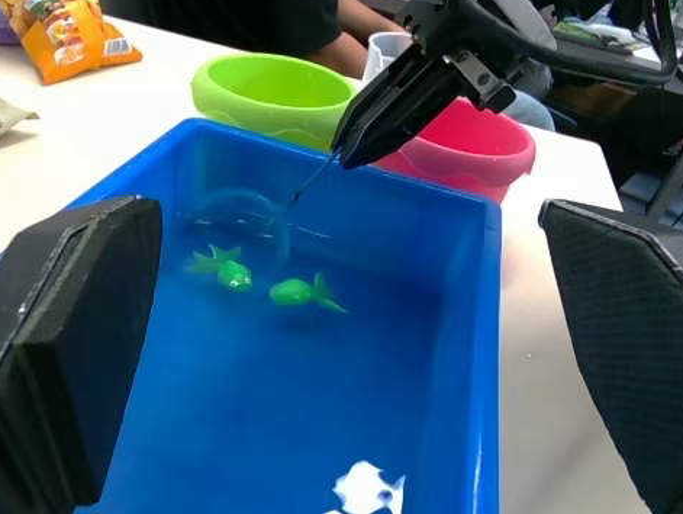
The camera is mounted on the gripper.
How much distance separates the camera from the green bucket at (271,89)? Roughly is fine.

I'd say 44 cm.

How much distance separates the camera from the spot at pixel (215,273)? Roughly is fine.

I'd say 33 cm.

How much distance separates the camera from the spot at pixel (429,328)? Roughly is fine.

I'd say 33 cm.

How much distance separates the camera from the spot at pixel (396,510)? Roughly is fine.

I'd say 23 cm.

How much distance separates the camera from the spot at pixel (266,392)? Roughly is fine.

I'd say 27 cm.

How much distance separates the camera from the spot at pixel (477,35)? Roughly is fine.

I'd say 25 cm.

